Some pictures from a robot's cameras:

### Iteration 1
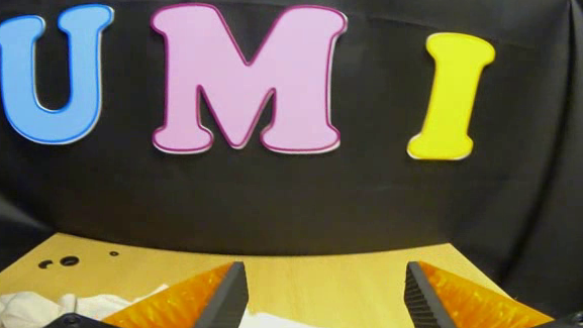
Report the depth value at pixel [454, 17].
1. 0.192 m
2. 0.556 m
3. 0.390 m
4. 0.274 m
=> 2.

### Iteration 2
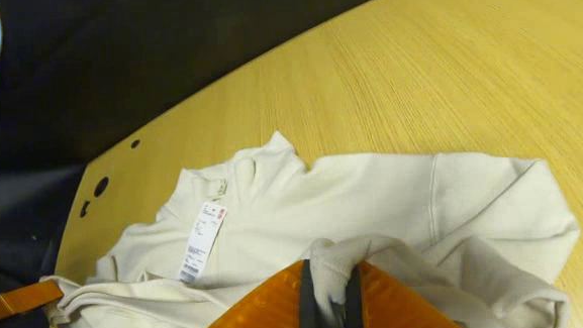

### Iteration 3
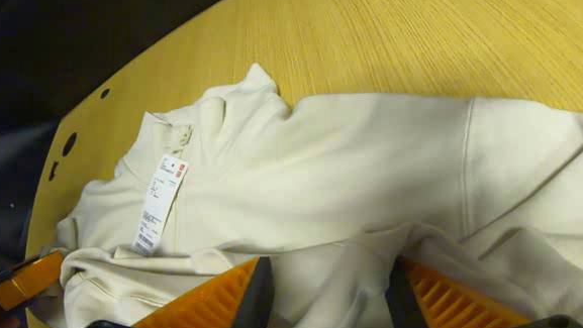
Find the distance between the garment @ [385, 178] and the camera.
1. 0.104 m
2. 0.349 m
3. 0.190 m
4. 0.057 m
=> 3.
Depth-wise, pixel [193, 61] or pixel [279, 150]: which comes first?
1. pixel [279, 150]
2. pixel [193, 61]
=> 1.
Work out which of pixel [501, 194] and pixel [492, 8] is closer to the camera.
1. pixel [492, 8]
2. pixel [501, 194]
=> 2.
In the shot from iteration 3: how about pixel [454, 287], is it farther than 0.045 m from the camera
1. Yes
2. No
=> 1.
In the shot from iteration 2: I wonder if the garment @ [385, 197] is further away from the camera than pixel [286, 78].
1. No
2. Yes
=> 1.
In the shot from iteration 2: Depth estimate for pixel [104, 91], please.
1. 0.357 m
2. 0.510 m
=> 2.
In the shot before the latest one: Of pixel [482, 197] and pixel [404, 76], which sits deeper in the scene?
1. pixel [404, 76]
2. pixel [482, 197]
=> 1.
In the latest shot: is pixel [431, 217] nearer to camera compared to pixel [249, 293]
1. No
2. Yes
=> 1.
